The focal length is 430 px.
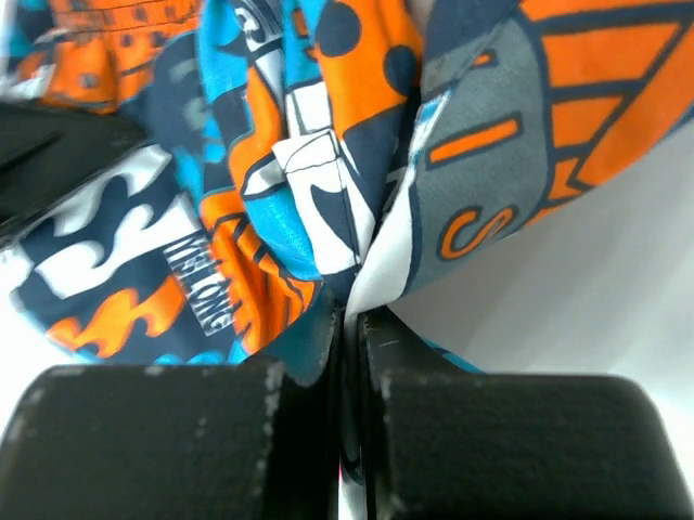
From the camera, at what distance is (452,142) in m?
0.10

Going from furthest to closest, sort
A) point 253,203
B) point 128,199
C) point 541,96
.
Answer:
point 128,199, point 253,203, point 541,96

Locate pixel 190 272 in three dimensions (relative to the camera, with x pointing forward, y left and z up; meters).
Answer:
(0.209, 0.084, -0.003)

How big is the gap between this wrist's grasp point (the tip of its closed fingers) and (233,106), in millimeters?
93

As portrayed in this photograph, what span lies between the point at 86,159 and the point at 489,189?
0.20m

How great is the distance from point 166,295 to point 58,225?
0.06 meters

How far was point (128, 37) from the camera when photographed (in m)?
0.21

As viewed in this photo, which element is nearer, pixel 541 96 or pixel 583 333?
pixel 541 96

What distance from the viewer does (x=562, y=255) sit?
0.19 metres

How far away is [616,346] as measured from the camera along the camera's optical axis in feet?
0.57

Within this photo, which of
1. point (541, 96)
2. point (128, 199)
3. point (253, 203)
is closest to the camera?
point (541, 96)

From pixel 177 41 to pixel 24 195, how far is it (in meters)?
0.10

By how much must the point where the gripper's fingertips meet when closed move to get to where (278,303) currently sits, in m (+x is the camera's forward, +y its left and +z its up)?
(0.042, 0.034, 0.000)

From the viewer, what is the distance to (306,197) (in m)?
0.12

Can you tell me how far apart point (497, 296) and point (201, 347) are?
0.15 meters

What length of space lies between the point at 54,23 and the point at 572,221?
27.3 cm

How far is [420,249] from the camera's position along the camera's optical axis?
11.3 cm

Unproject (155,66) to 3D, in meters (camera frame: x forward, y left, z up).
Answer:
(0.204, 0.100, 0.100)

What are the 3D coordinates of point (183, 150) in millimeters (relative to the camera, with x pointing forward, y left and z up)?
(208, 87, 59)

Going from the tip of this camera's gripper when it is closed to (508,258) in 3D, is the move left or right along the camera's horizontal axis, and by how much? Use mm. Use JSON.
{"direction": "right", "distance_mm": 76}

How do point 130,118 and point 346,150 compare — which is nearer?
point 346,150

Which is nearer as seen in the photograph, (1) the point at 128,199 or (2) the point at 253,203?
(2) the point at 253,203

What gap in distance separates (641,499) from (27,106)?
267mm

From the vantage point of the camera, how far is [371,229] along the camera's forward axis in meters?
0.12

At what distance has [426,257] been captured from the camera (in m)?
0.12

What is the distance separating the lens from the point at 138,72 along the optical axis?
0.21 meters

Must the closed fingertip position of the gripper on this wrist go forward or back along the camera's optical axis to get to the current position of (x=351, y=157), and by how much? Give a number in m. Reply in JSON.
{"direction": "back", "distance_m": 0.032}
